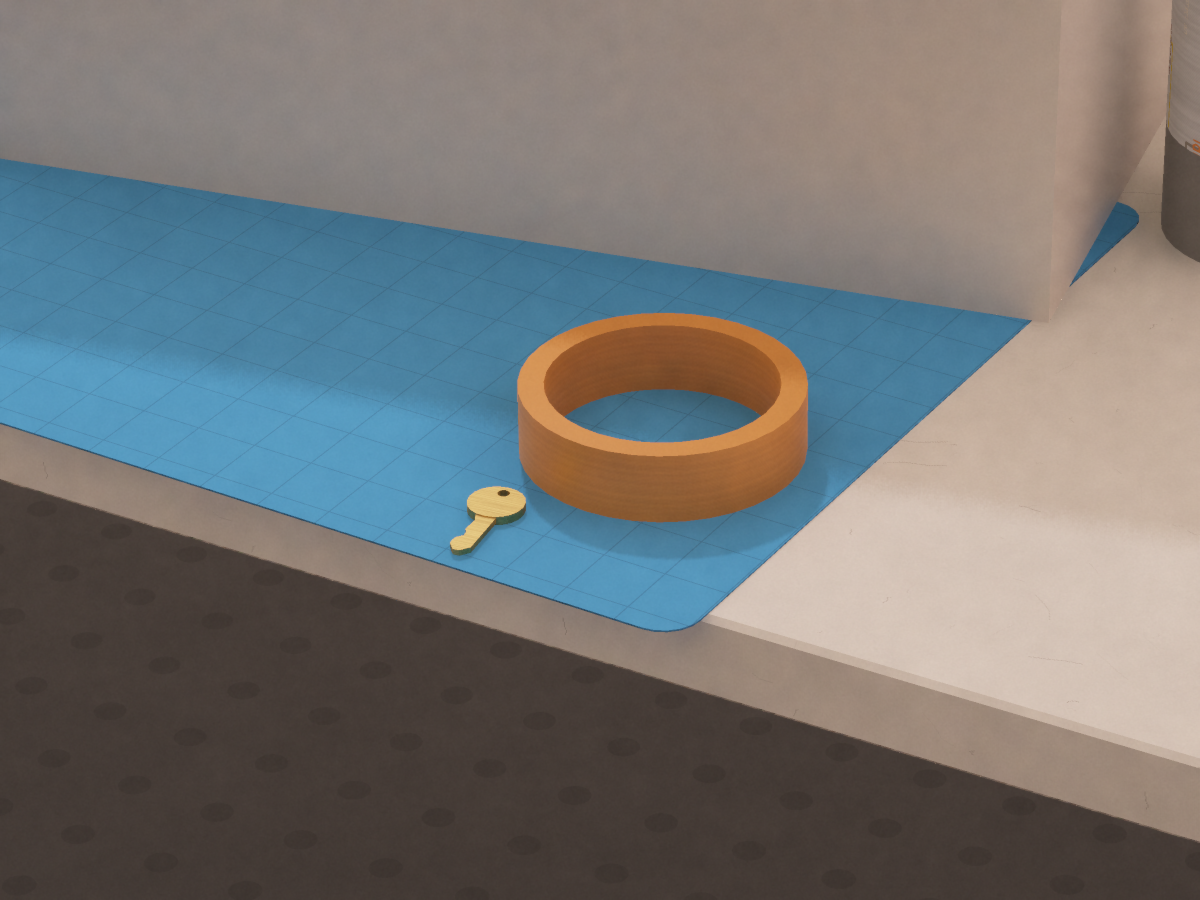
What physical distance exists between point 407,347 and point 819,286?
0.145 metres

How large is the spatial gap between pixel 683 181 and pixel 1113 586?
0.248 metres

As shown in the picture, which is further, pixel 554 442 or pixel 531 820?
pixel 531 820

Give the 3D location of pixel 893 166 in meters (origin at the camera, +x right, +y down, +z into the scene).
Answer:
(0.098, -0.095, 1.631)

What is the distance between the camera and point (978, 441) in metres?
1.574

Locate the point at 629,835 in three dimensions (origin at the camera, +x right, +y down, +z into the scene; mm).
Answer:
(15, 194, 2453)

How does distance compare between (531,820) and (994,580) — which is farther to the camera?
(531,820)

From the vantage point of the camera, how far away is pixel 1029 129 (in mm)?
1607

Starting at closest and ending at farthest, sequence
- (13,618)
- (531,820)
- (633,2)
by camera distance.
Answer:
(633,2), (531,820), (13,618)

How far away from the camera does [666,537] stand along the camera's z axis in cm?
152.4

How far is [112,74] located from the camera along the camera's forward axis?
5.642ft

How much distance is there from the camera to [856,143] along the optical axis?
5.354 feet

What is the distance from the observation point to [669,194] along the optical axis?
1.666m

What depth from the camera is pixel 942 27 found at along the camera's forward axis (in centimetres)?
160.0

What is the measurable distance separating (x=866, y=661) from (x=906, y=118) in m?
0.236

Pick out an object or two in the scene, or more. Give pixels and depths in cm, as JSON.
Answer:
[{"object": "key", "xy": [488, 515], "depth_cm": 153.0}]

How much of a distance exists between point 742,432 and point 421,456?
109 mm

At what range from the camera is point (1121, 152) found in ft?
5.609
